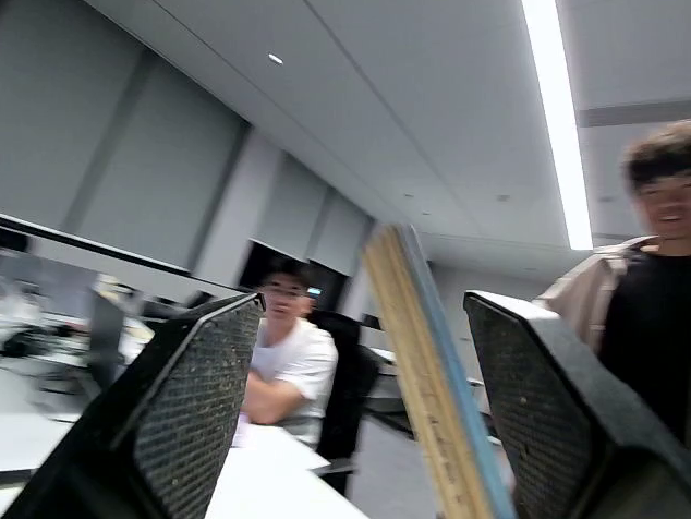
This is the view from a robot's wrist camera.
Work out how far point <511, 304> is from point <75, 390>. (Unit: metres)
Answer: 1.044 m
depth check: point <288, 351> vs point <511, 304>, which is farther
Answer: point <288, 351>
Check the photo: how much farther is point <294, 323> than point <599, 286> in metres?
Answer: 0.360 m
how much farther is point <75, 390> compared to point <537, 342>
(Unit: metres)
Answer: 0.738 m
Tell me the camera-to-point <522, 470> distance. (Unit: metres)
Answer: 0.065 m
